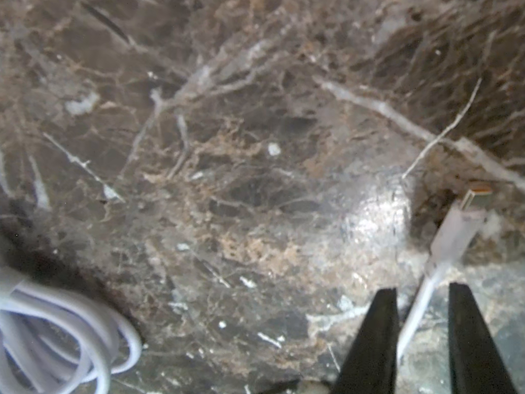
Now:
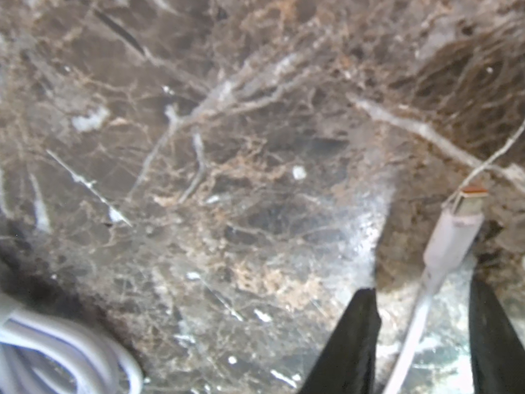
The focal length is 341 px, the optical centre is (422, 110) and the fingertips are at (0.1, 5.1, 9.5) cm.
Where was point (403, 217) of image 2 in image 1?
[368, 188]
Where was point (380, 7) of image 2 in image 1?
out of view
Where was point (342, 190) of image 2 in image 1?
[313, 164]
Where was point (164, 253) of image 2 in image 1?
[155, 226]
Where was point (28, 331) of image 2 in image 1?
[34, 301]
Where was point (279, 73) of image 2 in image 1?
[251, 58]
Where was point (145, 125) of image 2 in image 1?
[132, 108]
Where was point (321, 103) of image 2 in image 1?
[291, 85]
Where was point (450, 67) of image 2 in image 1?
[403, 50]
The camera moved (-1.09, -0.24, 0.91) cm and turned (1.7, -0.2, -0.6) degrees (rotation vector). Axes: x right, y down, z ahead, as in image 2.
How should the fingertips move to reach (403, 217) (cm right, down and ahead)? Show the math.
Match in image 1: (368, 188)
Lens distortion: small
With the camera's turn undone = (368, 188) rotated by (-1.7, 0.2, 0.6) degrees = (368, 198)
Parallax in x = 368 − 403 = -35 px
Pixels from centre = 368 − 422 = -54 px
Depth = (focal length × move right − pixels from centre × move ahead) / parallax = (341 × (-1.09) − (-54) × 0.91) / (-35) = (-371.69 − (-49.14)) / (-35) = -322.55 / (-35) = 9.2 cm
Right of the camera ≈ -0.5 cm
Down from the camera ≈ 2.7 cm
Offset = (right, down, depth) − fingertips = (-0.5, 2.7, 9.2) − (0.1, 5.1, 9.5) = (-0.6, -2.4, -0.3) cm
Between the fingers? no
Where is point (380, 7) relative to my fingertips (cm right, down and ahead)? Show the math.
Match in image 1: out of view, so can't triangulate
Estimated depth ≈ 7.7 cm
Right of the camera = (x − centre x) × depth / focal length = (380 − 422) × 7.7 / 341 = -0.9 cm
Down from the camera = (y − centre y) × depth / focal length = (7 − 110) × 7.7 / 341 = -2.3 cm
Offset = (right, down, depth) − fingertips = (-0.9, -2.3, 7.7) − (0.1, 5.1, 9.5) = (-1.0, -7.4, -1.8) cm
Between the fingers? no
